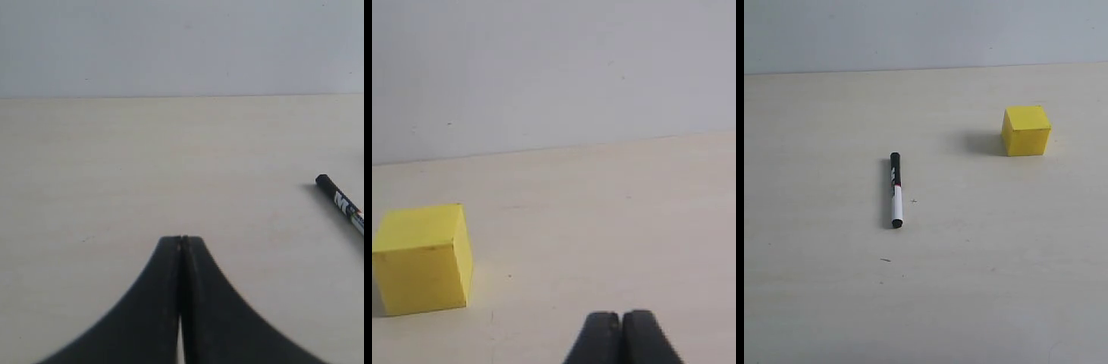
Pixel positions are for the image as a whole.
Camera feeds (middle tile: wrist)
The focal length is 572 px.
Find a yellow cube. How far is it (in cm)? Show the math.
Pixel: (422, 257)
Endpoints: (414, 209), (427, 311)
Apparent span = √((427 - 414)² + (311 - 209)²) = 103 px
Physical span ≈ 7.3 cm
Distance from the camera = focal length · physical span / apparent span = 572 · 7.3 / 103 = 40.5 cm
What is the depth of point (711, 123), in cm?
62.8
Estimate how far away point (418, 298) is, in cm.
38.7
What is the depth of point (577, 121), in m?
0.605
